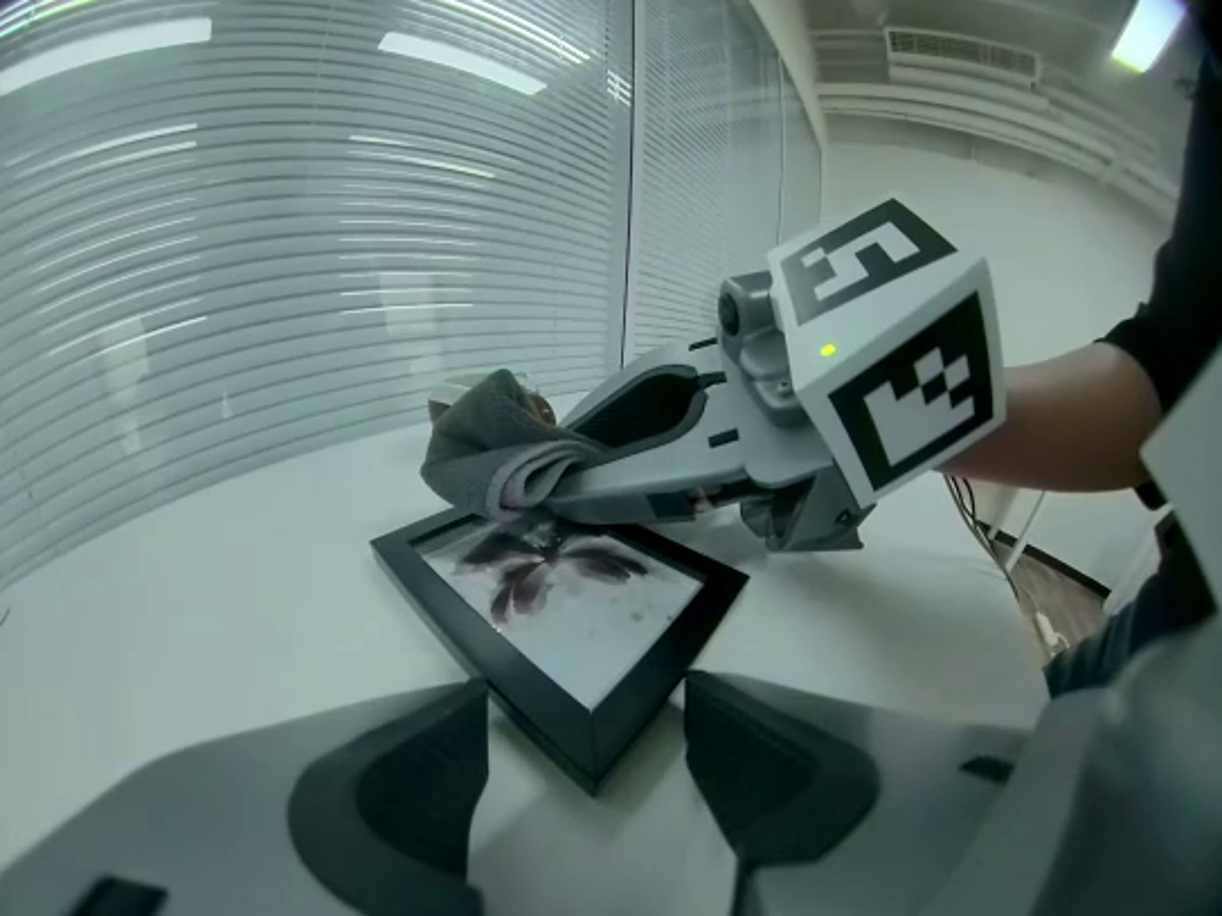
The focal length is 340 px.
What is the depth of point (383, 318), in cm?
34.1
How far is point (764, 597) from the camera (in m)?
0.157
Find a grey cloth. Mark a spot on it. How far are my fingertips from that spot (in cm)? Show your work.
Where the fingertips would meet: at (601, 665), depth ≈ 11.0 cm
Grey cloth: at (493, 458), depth ≈ 14.1 cm
Forward = object depth - fingertip depth = 14.1 - 11.0 = 3.1 cm
Right of the fingertips ≈ -4.4 cm
Down from the fingertips ≈ -7.5 cm
Straight-line distance = √(forward² + right² + down²) = √(3.1² + (-4.4)² + (-7.5)²) = 9.2 cm
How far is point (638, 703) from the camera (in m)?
0.099
